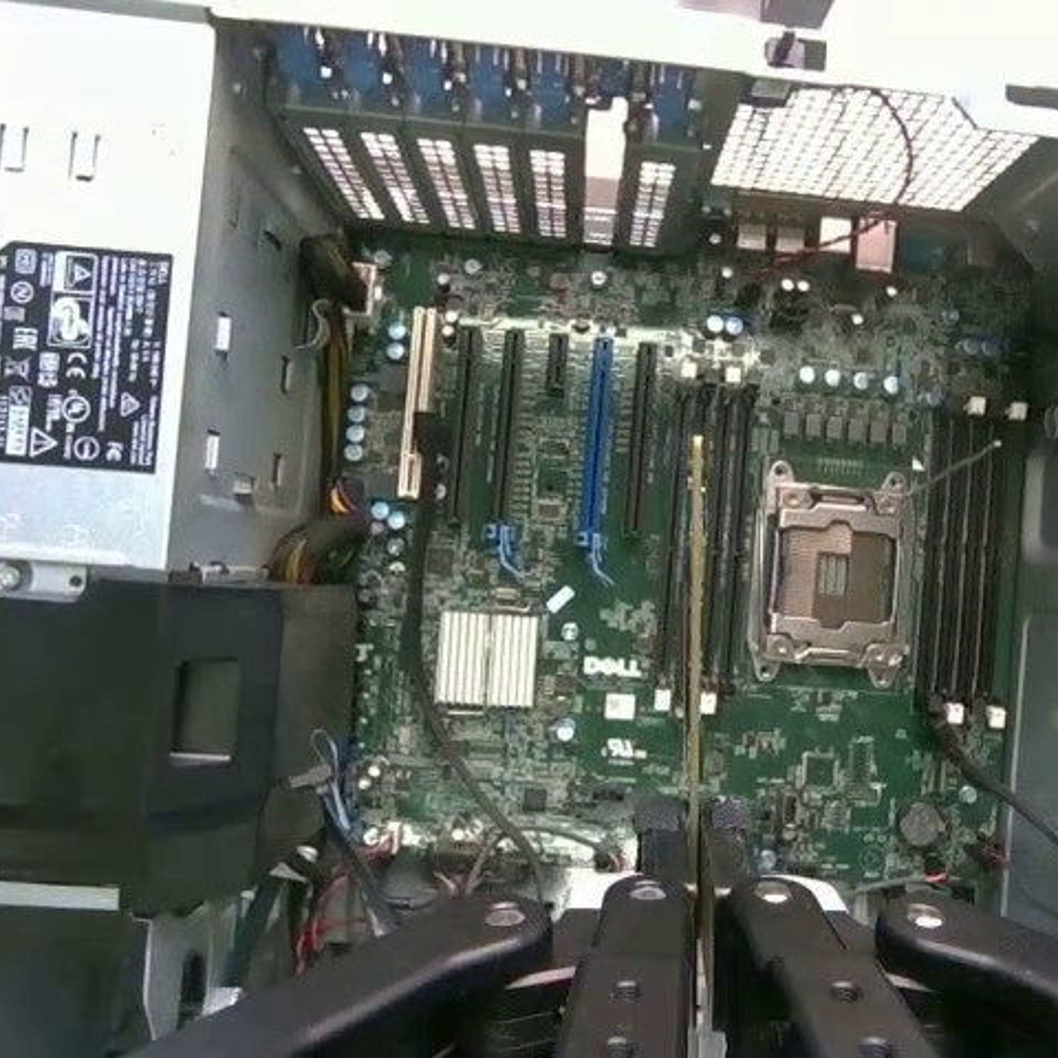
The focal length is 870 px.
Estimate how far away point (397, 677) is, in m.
0.397
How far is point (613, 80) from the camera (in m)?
0.290
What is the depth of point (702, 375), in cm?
40.5
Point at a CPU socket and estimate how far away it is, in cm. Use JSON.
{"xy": [832, 552], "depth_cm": 40.9}
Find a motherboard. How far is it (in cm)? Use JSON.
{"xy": [851, 406], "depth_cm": 41.4}
